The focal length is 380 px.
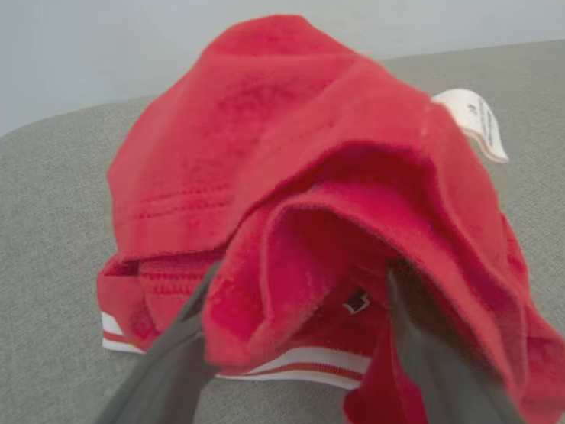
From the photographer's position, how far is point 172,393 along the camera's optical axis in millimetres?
68

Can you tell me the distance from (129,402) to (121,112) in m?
0.227

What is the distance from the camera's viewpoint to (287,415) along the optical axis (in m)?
0.118

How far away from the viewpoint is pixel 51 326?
0.509 feet

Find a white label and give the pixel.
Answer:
(472, 121)

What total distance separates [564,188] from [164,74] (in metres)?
0.414

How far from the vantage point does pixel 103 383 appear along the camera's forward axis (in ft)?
0.445

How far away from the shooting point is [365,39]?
0.516 m

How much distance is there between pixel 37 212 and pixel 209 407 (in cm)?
14.2

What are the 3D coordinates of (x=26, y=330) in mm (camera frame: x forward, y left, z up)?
(157, 106, -49)

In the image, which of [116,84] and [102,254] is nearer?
[102,254]

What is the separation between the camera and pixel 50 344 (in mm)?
150

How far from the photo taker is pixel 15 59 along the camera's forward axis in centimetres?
39.6

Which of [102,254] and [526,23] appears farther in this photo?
[526,23]

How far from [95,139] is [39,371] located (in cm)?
13.9

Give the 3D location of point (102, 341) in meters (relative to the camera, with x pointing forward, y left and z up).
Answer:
(0.145, 0.070, -0.050)

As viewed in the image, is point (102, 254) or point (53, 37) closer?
point (102, 254)

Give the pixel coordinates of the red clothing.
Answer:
(308,209)

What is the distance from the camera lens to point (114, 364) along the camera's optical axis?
0.459 ft
